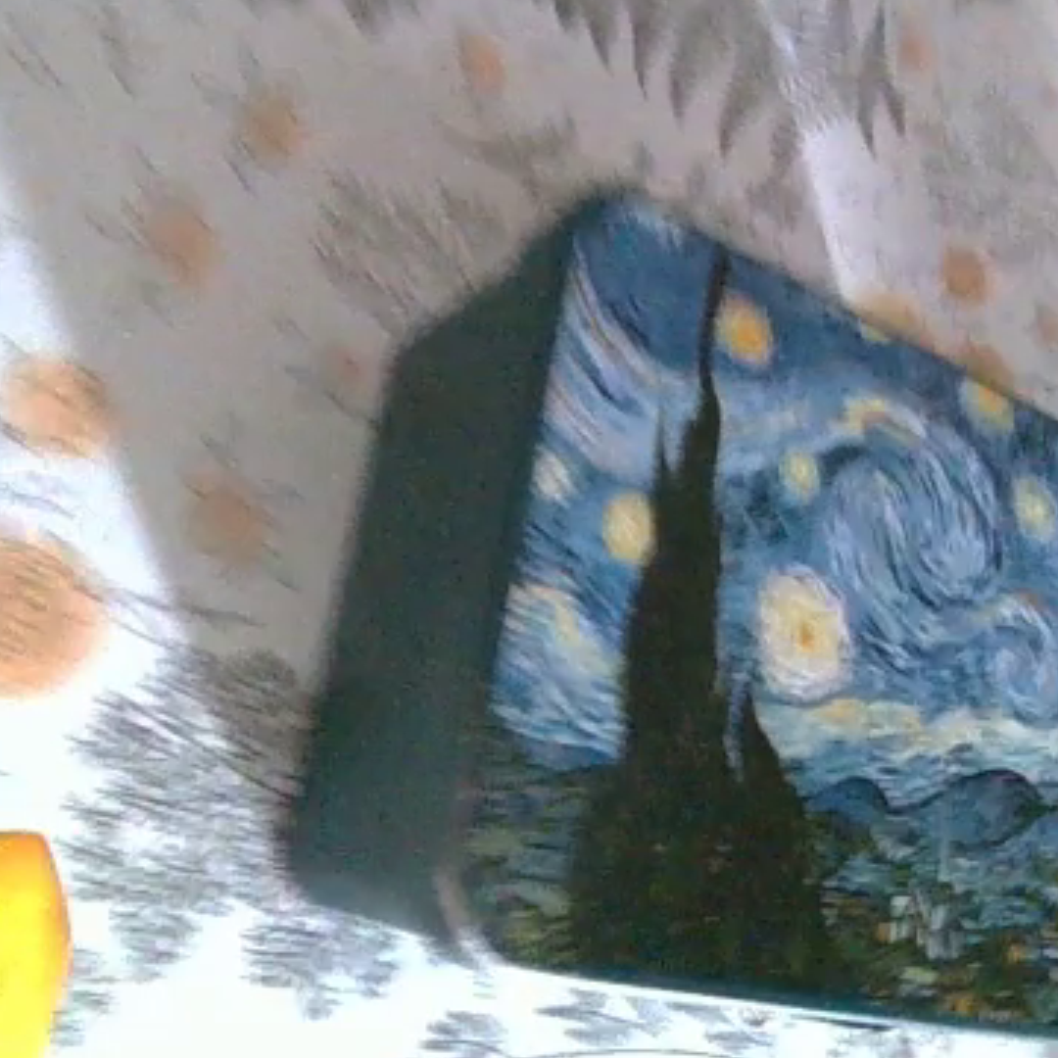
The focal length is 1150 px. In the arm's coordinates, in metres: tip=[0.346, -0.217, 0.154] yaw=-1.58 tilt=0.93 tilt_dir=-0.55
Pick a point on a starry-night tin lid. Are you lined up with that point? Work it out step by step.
Starry-night tin lid: at (827, 677)
Spot straight below the gripper: (133, 849)
Gap right in the picture ~ 0.098 m
Gap up in the picture ~ 0.028 m
Picture right, in the arm's axes = (cos(yaw), sin(yaw)) = (cos(-1.58), sin(-1.58)) = (-0.009, -1.000)
Picture up, in the arm's axes = (-sin(yaw), cos(yaw)) = (1.000, -0.009)
Move = gap right * picture right + gap up * picture up = 0.098 * (-0.009, -1.000) + 0.028 * (1.000, -0.009) = (0.027, -0.098) m
Target = tip + move = (0.346, -0.217) + (0.027, -0.098) = (0.373, -0.315) m
Distance to move = sqrt(0.027**2 + (-0.098)**2) = 0.102 m
Lined up (within 0.02 m)? 0.102 >= 0.02, so no
